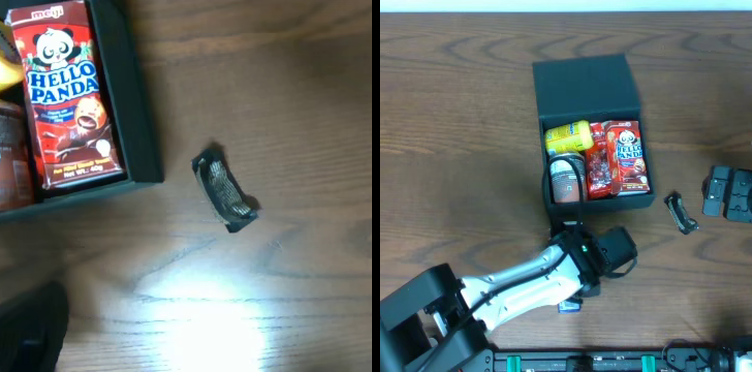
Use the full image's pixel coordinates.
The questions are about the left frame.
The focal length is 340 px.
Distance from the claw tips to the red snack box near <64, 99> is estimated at twenty-three centimetres.
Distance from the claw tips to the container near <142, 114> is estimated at twenty-six centimetres.
